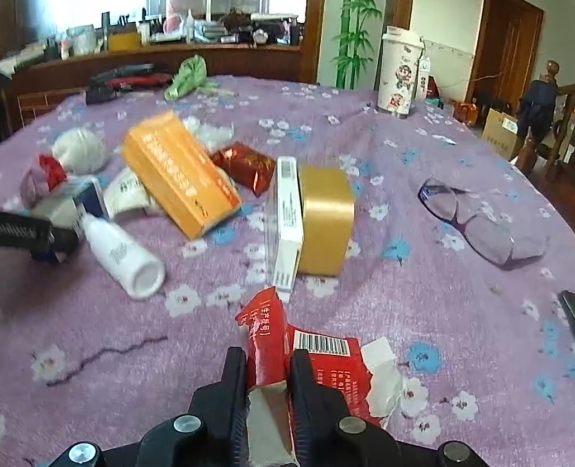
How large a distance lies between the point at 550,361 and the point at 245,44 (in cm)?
97.2

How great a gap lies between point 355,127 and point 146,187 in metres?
0.39

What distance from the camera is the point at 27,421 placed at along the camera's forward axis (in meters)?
0.12

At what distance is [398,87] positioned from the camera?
0.62 metres

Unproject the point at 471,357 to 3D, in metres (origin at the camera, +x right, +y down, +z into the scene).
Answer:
(0.120, 0.075, 0.187)

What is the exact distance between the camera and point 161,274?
20.7cm

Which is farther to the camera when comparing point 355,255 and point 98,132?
point 98,132

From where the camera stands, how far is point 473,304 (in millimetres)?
228

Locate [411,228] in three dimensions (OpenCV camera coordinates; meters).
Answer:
(0.114, -0.007, 0.302)

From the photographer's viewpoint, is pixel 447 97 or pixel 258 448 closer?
pixel 258 448

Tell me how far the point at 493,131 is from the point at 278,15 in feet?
9.63

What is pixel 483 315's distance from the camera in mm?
219

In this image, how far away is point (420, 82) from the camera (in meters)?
0.61

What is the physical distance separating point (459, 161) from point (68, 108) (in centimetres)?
72.9

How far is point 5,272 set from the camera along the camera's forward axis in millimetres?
205

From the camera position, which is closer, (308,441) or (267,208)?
(308,441)

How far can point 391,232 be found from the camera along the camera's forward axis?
0.29 meters

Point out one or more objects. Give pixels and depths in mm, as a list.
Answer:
- torn red carton [340,368]: 134 mm
- paper cup [402,71]: 598 mm
- bottle [122,255]: 196 mm
- gold tape roll [323,219]: 205 mm
